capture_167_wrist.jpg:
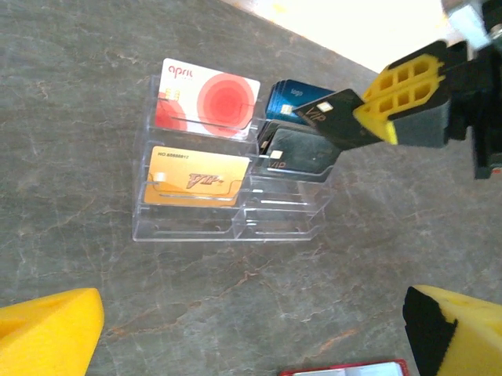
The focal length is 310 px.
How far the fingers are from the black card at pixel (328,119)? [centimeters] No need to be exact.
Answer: 20 centimeters
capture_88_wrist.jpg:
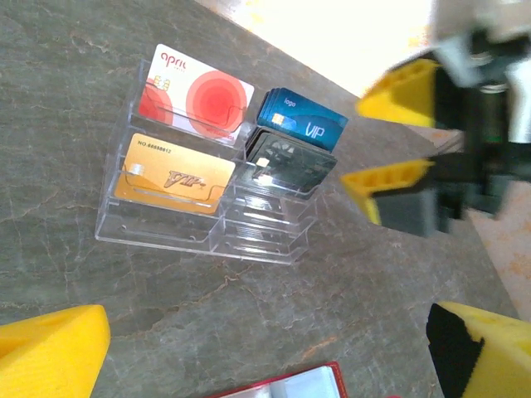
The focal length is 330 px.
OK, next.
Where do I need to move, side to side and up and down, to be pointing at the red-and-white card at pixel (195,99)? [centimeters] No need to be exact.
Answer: left: 6 centimeters, up: 3 centimeters
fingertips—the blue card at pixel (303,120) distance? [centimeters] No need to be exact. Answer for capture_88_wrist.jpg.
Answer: 24 centimeters
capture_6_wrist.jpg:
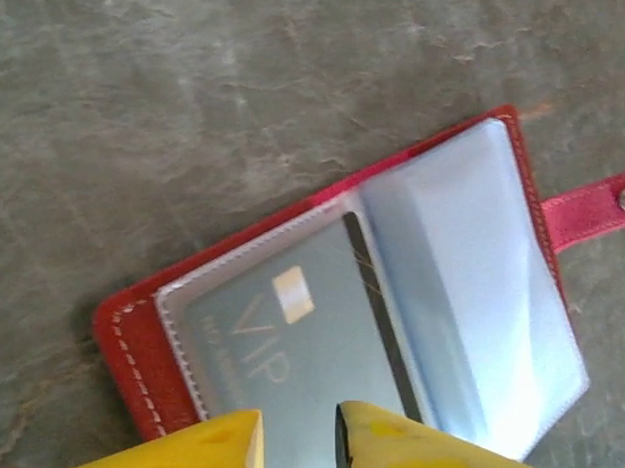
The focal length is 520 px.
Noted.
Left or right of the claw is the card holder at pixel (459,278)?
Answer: right
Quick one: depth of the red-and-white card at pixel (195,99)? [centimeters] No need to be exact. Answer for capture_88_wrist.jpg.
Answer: 26 centimeters
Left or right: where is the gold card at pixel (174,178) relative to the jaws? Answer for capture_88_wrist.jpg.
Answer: left
